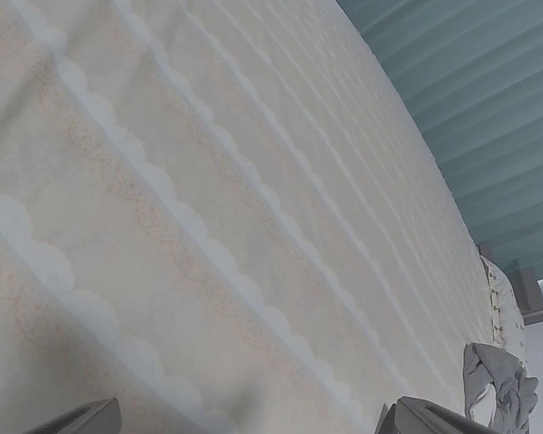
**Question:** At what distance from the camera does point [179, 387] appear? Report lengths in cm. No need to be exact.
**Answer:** From the lens, point [179, 387] is about 13 centimetres away.

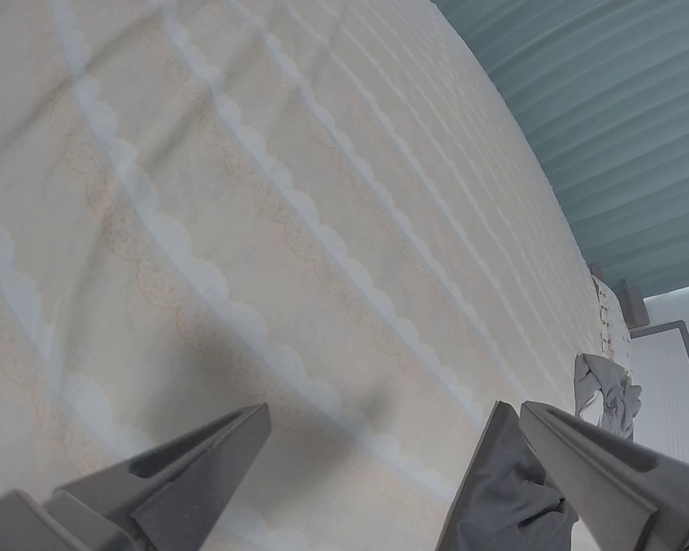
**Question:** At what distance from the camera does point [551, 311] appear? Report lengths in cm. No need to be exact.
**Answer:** From the lens, point [551, 311] is about 43 centimetres away.

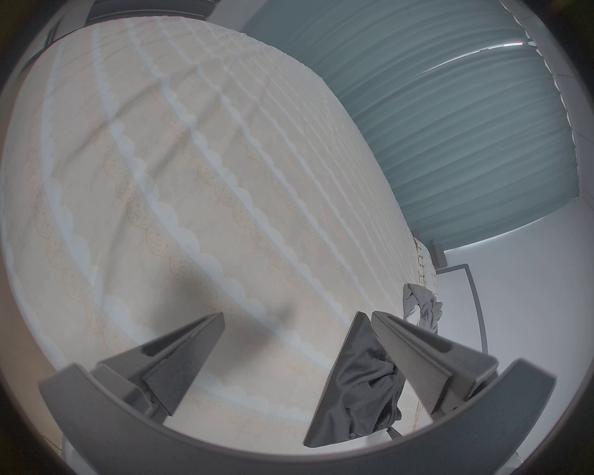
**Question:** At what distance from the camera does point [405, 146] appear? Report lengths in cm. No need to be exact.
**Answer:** From the lens, point [405, 146] is about 108 centimetres away.

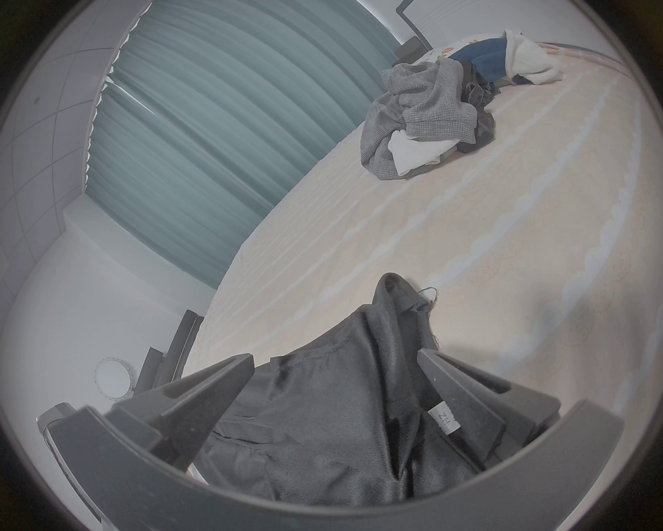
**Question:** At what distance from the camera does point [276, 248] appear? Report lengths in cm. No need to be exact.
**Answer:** From the lens, point [276, 248] is about 52 centimetres away.

